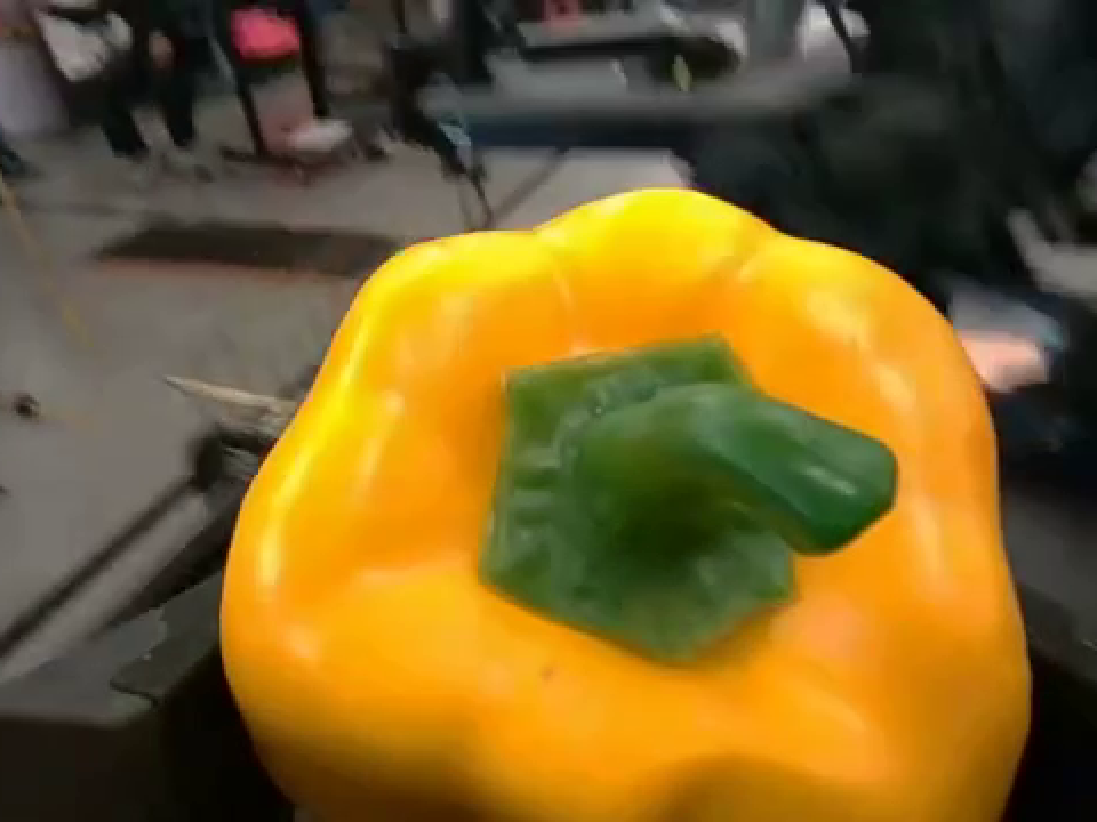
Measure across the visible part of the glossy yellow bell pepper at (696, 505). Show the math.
Physical span ≈ 6.9 cm
Edge pixels: (245, 505), (997, 505)
Apparent span = 997 - 245 = 752 px
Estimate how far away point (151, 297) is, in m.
3.00
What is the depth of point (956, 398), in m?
0.07
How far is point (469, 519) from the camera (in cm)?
6.7
